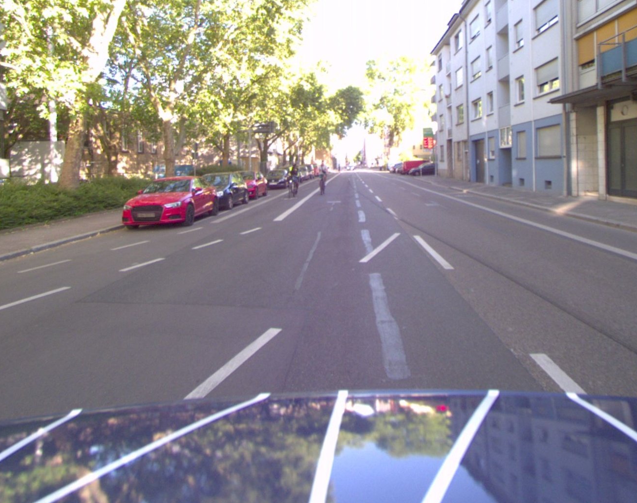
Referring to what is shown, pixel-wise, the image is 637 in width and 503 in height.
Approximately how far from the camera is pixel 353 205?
58.5ft

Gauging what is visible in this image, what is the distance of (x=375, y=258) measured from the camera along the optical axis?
8033 millimetres

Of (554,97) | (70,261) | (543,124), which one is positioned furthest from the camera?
(543,124)

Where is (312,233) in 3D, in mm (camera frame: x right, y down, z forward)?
(-79, -497, 11094)

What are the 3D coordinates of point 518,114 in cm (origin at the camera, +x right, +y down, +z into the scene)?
(1034, -702, 2133)

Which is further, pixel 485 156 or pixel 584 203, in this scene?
pixel 485 156

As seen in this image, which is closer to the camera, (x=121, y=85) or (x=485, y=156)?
(x=485, y=156)

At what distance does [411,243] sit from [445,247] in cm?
86

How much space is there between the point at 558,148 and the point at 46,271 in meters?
18.2

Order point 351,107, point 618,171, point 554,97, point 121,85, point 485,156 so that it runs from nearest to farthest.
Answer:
1. point 618,171
2. point 554,97
3. point 485,156
4. point 121,85
5. point 351,107

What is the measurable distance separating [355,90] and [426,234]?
38.4m

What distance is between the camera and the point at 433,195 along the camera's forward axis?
2230 centimetres

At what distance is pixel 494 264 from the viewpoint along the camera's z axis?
7.29 meters

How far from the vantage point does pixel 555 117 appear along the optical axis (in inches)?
684

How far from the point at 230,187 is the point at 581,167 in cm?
1354

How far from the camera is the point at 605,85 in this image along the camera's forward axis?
11473 millimetres

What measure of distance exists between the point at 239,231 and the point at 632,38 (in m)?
13.0

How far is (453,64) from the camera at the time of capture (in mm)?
34097

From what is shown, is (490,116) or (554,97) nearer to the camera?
(554,97)

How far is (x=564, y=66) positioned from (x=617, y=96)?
10.9 feet

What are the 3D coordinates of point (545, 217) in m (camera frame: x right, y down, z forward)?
(7.04, -1.07, 13.25)

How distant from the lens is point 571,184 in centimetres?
1665

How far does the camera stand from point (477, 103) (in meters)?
29.6
